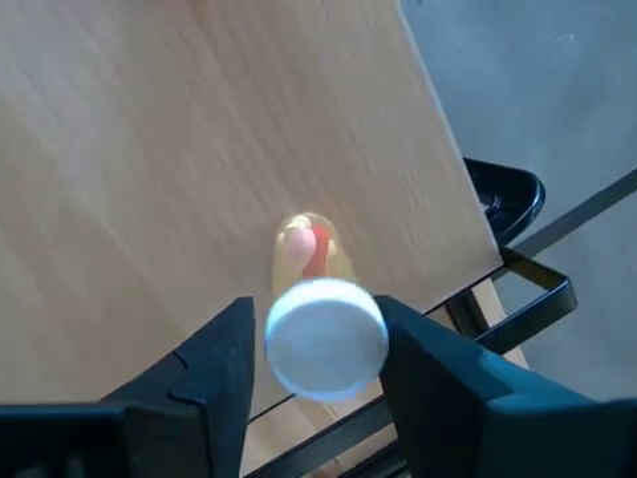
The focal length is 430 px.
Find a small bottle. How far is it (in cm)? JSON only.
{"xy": [325, 327], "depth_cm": 8.7}
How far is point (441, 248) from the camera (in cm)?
15.9
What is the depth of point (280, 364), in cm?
8.9
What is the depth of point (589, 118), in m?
1.29
